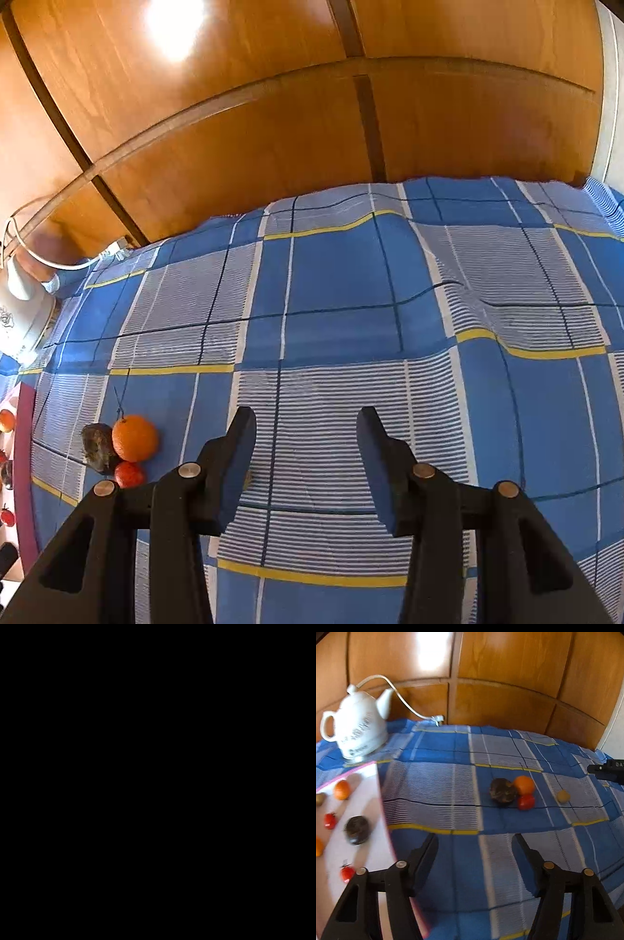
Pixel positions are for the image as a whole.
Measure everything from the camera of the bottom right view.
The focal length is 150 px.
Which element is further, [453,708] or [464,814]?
[453,708]

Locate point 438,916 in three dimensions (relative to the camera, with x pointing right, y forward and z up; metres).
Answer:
(-0.037, 0.111, -0.143)

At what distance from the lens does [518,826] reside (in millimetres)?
215

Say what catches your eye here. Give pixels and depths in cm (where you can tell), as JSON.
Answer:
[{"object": "white electric kettle", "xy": [357, 726]}, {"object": "dark brown fruit", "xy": [503, 793], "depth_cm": 23.1}, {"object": "red tomato", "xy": [526, 802], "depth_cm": 23.1}, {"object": "small tan fruit", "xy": [563, 796], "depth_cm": 25.6}]

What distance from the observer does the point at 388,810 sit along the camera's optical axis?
203 mm

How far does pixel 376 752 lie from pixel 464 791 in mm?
262

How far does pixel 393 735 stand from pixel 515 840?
1.408 ft

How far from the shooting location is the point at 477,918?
0.370 feet

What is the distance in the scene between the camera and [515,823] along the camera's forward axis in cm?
21.9

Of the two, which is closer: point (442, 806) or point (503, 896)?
point (503, 896)

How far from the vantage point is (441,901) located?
12.5 centimetres

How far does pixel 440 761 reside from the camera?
0.305 meters

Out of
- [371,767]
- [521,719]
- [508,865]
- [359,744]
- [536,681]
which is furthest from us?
[521,719]

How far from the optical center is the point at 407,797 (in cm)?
22.5

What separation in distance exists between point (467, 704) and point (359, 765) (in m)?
0.375

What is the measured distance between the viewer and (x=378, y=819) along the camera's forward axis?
19.0 cm

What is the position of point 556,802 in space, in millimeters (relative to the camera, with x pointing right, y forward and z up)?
(179, 264, -32)

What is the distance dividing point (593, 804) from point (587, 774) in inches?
4.05
